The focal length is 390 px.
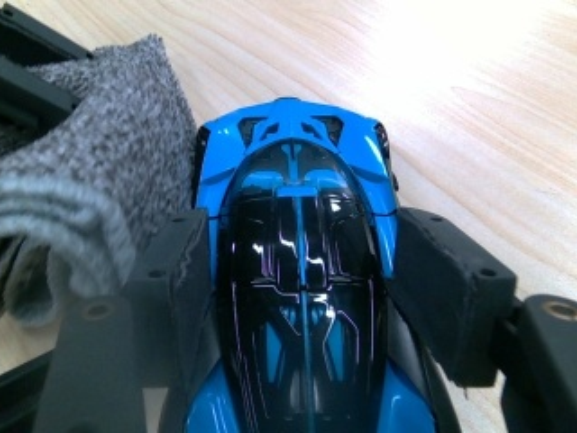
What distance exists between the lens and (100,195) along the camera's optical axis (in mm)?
87

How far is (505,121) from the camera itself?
0.568ft

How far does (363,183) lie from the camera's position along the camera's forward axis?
4.53 inches

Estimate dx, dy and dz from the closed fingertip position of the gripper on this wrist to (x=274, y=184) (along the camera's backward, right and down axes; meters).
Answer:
(0.010, -0.006, -0.015)

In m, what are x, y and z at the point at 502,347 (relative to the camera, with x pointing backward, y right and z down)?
(-0.068, 0.036, 0.022)

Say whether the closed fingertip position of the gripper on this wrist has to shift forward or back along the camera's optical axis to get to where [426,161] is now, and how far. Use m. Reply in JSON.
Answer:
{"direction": "forward", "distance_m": 0.048}

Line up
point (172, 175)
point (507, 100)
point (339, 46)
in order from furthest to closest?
point (339, 46) > point (507, 100) > point (172, 175)

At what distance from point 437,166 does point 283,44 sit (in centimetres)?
10.5

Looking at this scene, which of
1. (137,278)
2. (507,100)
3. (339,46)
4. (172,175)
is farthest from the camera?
(339,46)

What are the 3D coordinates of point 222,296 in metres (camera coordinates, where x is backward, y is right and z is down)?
(-0.086, -0.015, 0.018)

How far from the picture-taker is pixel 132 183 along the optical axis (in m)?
0.100

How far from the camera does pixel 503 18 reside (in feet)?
0.705

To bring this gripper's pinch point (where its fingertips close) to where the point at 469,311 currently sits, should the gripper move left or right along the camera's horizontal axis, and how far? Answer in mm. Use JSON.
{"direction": "right", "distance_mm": 28}

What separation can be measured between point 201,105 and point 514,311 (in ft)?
0.503

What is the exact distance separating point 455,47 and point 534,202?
0.096 meters

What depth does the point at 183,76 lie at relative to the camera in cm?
19.3

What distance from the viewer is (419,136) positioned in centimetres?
16.9

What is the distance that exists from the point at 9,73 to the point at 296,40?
0.455 ft

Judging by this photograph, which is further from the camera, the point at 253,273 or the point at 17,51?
the point at 17,51

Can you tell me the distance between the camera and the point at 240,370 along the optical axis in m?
0.089

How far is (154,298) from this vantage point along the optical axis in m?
0.062

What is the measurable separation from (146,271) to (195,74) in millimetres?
153

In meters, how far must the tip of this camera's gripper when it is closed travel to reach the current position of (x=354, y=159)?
0.036

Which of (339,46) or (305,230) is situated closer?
(305,230)

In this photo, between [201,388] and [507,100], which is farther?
[507,100]

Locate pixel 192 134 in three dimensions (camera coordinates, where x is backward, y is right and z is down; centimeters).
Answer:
(-14.7, -3.7, -3.1)
